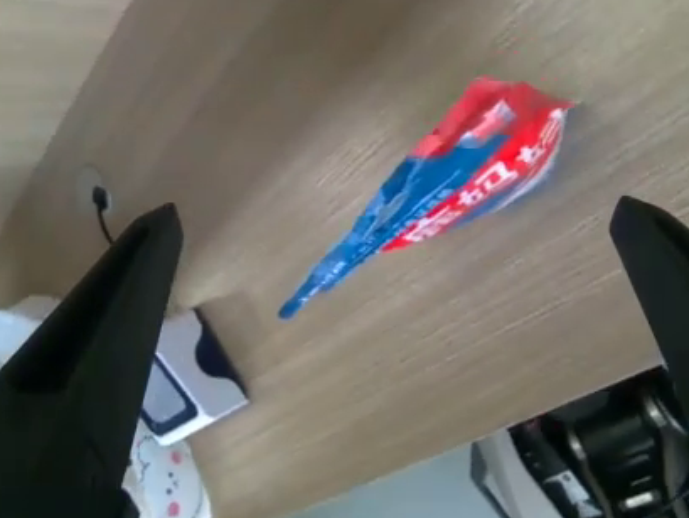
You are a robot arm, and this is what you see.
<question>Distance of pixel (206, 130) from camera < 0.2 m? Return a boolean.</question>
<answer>False</answer>
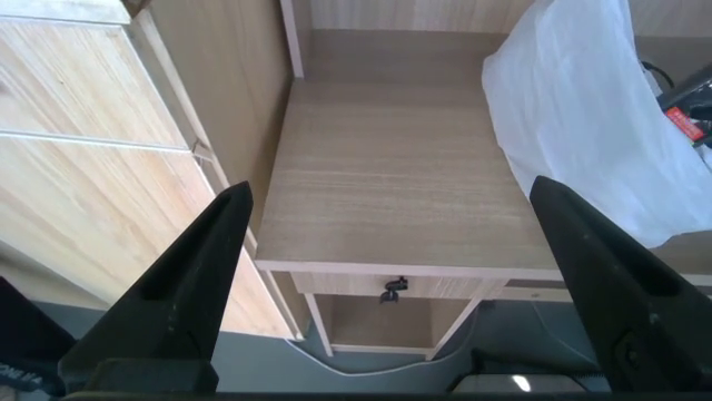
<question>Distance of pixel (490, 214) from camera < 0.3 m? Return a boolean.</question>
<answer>False</answer>
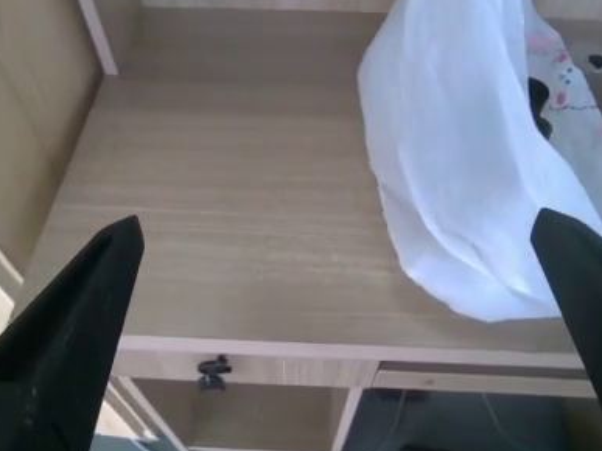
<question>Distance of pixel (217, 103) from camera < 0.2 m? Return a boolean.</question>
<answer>False</answer>
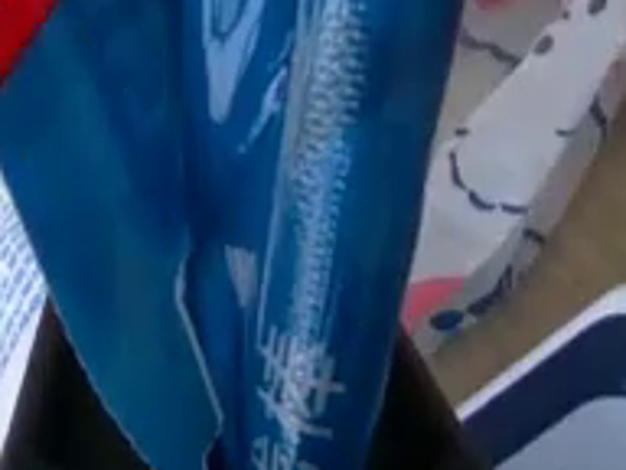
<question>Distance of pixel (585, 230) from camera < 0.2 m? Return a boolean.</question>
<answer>False</answer>
